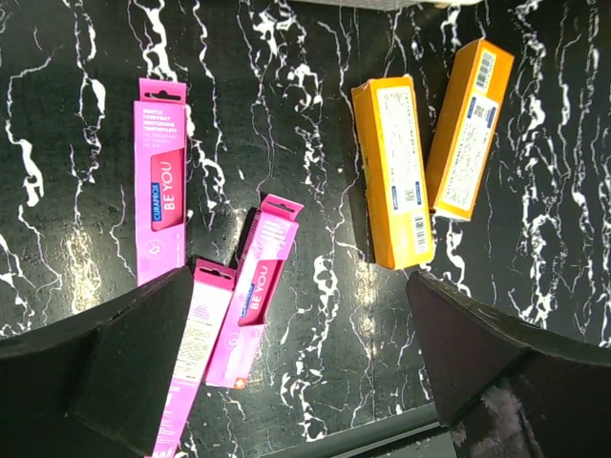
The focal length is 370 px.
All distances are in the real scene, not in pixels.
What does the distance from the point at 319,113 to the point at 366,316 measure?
0.729 feet

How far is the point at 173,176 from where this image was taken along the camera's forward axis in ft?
1.029

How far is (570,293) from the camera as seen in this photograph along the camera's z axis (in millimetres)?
522

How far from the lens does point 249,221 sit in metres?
0.358

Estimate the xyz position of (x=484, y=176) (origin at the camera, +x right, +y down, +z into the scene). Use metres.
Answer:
(0.216, -0.069, 0.451)

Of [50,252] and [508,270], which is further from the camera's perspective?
[508,270]

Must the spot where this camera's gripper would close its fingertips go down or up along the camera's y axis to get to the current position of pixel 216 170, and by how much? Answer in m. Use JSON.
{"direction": "up", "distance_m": 0.077}

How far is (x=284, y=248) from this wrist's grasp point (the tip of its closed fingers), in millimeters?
191

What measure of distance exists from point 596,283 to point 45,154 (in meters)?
0.694

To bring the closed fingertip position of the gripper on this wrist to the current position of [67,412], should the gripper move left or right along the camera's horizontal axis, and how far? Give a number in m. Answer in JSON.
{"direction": "left", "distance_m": 0.044}

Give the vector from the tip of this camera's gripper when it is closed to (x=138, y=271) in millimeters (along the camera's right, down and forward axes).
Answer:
(-133, 12, 149)

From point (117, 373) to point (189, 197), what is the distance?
0.864 ft

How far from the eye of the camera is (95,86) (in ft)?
0.999

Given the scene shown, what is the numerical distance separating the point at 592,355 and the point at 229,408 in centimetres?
36.0

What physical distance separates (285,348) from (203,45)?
0.300 meters

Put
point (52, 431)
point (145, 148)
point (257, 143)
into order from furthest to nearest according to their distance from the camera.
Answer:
point (257, 143), point (145, 148), point (52, 431)

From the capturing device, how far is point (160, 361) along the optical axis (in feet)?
0.383

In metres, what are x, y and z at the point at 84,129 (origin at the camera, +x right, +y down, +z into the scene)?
(-0.184, -0.085, 0.304)

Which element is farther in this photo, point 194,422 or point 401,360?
point 401,360

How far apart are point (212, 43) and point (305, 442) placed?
0.412m

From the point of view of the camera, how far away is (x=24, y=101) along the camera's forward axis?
0.289 m

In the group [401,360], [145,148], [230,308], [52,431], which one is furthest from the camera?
[401,360]

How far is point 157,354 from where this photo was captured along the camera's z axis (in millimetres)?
113

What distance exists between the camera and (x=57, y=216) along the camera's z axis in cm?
30.3

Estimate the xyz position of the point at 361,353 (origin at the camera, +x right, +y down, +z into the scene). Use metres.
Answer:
(0.061, 0.135, 0.414)

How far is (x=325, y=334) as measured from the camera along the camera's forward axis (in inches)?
15.59

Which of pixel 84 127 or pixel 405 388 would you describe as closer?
pixel 84 127
